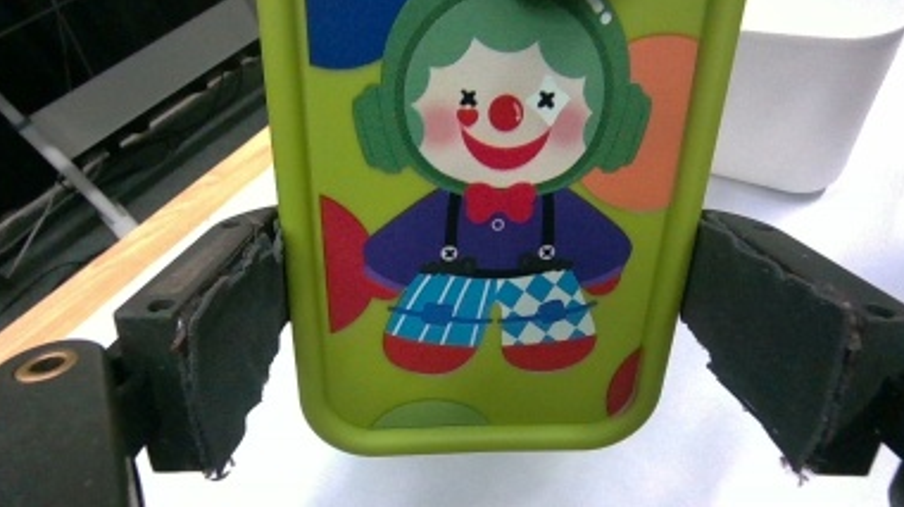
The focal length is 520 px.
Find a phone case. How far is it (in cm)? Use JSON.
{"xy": [493, 120], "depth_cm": 8.2}
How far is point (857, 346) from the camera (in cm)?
6.1
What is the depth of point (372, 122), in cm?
8.2
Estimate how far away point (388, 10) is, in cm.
7.5
